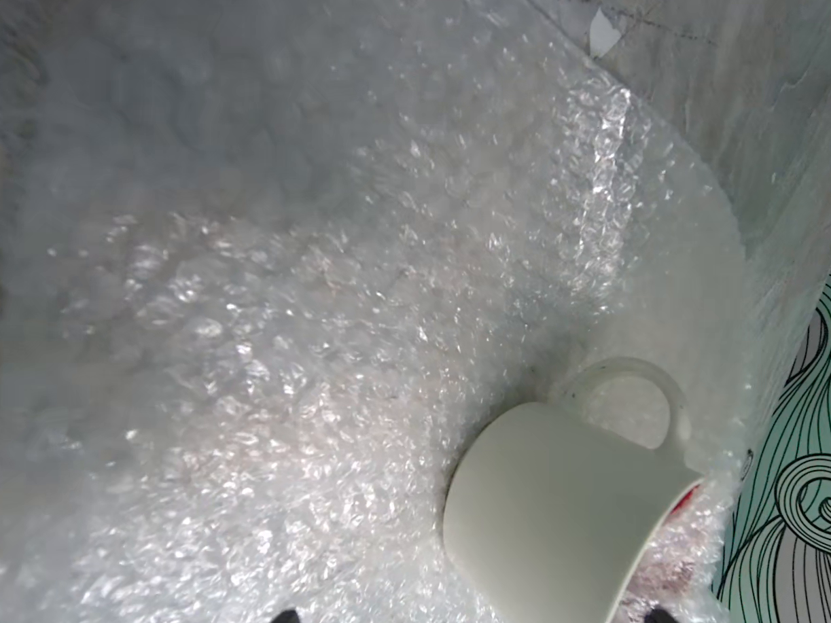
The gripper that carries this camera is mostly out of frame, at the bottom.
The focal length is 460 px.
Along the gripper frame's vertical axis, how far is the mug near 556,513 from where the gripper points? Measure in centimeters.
For the arm to point straight at the mug near 556,513, its up/down shift in the tool frame is 3 cm down.
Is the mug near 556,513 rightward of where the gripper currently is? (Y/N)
Y.
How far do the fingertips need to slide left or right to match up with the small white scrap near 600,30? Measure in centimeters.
Seen from the wrist camera, the small white scrap near 600,30 is offset from the fingertips by 5 cm to the right.
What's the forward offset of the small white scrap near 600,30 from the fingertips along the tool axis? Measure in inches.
The approach-axis offset between the TCP and the small white scrap near 600,30 is 6 in.
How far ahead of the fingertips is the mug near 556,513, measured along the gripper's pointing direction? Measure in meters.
In the gripper's forward direction, the gap from the tips to the mug near 556,513 measures 0.06 m.
